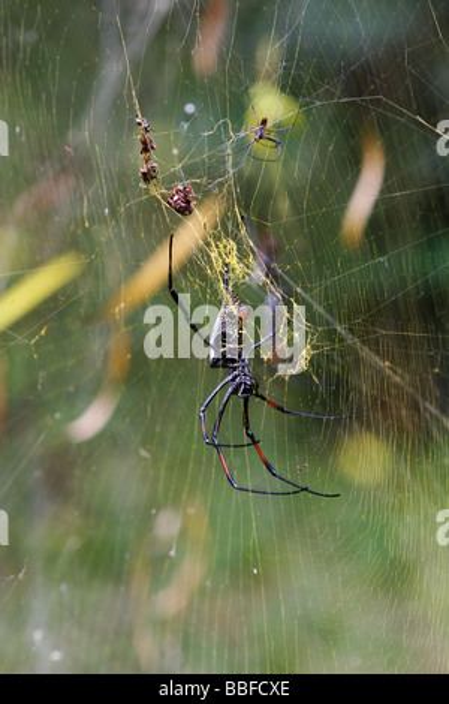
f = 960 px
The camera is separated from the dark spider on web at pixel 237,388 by 27.6 cm.
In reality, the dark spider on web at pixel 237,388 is 4.0 cm wide.
